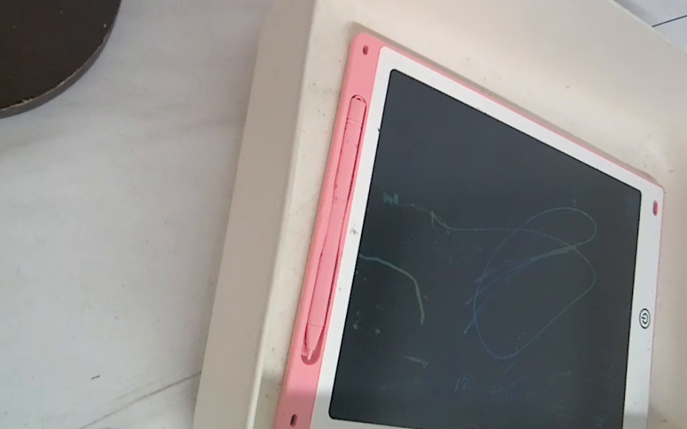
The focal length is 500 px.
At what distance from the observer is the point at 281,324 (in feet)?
0.756

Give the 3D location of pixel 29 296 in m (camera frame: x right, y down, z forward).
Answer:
(-0.119, 0.029, 0.179)

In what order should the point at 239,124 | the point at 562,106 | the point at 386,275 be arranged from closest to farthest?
the point at 239,124, the point at 386,275, the point at 562,106

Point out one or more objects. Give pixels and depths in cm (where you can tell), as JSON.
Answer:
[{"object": "pink-and-white writing tablet", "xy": [486, 277], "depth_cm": 28.8}, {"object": "cream-white storage box", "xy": [230, 370]}]

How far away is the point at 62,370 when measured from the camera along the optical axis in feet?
0.609

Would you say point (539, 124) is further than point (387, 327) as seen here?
Yes

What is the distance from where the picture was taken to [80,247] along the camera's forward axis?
0.189 metres

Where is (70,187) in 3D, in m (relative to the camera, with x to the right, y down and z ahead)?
(-0.109, -0.010, 0.186)

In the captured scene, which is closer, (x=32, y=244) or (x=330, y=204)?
(x=32, y=244)

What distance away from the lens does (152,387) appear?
205mm

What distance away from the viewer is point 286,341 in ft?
0.760

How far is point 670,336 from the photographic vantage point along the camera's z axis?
1.279ft

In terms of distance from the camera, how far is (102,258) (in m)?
0.194

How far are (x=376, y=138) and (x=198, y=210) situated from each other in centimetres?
9.4

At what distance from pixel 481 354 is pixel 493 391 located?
0.84 inches

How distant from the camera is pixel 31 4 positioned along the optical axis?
16.2 cm

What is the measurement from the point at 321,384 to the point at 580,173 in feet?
0.704

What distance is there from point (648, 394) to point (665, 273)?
0.080 m
